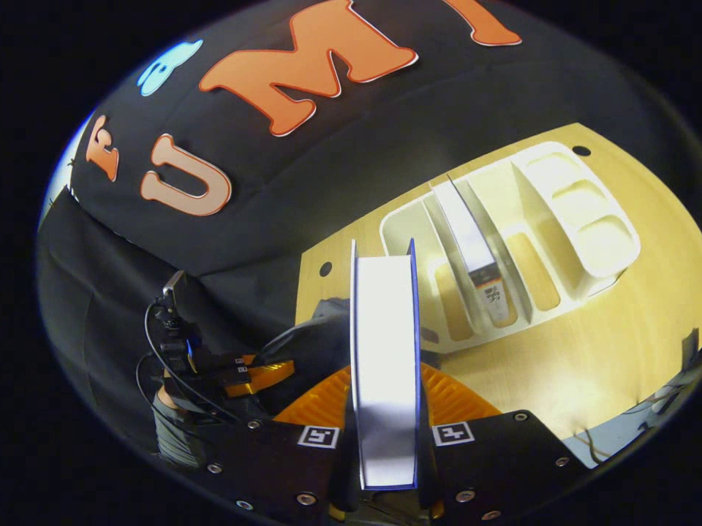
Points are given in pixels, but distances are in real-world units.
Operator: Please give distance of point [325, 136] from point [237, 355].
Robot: Roughly 21.0in.
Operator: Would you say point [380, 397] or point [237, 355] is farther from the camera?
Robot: Point [237, 355].
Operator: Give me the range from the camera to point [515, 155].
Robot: Roughly 11.1in.
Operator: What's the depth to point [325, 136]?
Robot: Roughly 19.0in.
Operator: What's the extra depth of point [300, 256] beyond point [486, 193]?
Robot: Roughly 23.6in.
